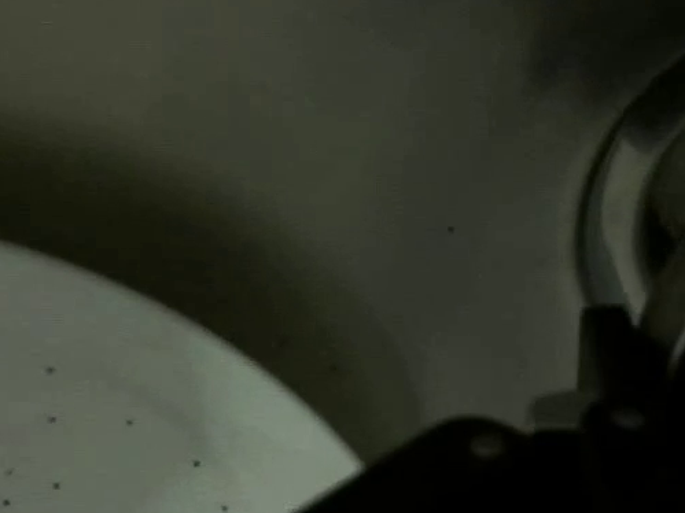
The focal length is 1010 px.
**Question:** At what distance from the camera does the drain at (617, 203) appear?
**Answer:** Maybe 206mm.

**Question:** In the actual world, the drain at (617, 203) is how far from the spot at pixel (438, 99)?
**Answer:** I get 43mm.

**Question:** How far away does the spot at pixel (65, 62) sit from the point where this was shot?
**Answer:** It's 209mm away.

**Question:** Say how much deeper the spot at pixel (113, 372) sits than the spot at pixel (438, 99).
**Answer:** By about 38mm.

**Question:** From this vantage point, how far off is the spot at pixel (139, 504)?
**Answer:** The camera is 273mm from the spot at pixel (139, 504).

